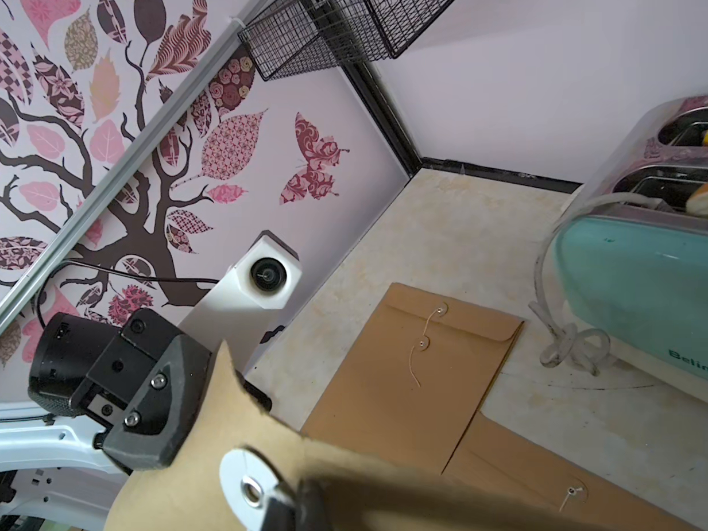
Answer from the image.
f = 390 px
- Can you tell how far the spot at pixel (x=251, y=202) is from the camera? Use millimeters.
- The spot at pixel (x=251, y=202) sits about 787 mm away.
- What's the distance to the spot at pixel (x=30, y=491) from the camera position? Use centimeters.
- Maybe 37.4 cm.
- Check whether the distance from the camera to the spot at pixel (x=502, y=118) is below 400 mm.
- no
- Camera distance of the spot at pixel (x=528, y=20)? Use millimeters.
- Roughly 539 mm from the viewpoint.
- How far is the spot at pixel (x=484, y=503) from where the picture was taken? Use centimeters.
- It's about 7.5 cm away.
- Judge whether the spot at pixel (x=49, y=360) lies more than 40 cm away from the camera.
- no
